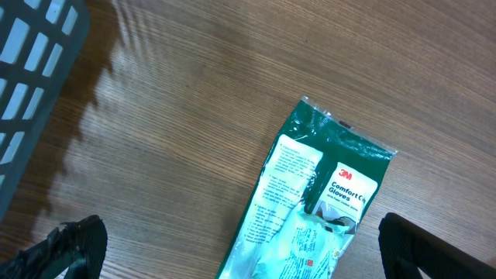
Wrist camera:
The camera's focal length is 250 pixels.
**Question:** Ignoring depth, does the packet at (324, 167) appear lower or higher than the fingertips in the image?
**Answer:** higher

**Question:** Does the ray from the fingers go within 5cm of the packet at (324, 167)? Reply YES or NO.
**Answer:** NO

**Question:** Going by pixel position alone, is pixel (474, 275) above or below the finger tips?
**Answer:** below

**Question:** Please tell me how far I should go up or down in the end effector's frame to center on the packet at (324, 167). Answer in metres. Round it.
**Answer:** down by 0.07m

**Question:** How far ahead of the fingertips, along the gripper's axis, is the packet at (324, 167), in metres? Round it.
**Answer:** 0.16m

